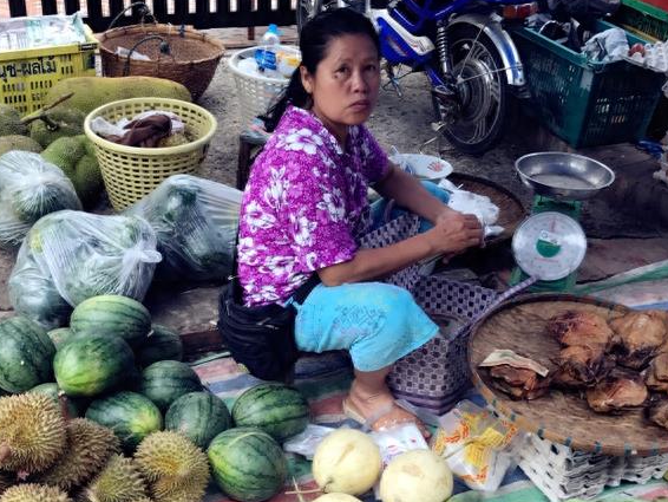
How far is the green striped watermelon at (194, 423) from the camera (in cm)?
272.7
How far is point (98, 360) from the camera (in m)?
2.703
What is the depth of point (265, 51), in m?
4.945
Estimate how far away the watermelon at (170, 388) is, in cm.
290.6
